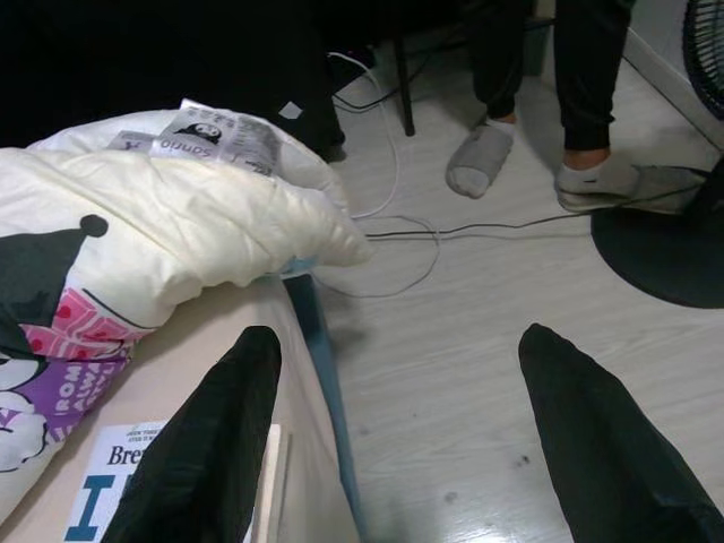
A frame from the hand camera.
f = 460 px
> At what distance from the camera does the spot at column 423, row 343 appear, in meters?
Approx. 0.828 meters
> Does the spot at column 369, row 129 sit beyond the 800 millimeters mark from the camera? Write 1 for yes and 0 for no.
1
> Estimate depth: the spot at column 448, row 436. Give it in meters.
Approx. 0.730 meters
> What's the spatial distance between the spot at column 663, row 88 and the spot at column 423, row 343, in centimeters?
Approx. 83.1 centimeters
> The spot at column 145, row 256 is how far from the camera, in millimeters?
Approx. 315 millimeters
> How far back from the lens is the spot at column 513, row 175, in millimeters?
Approx. 1008 millimeters
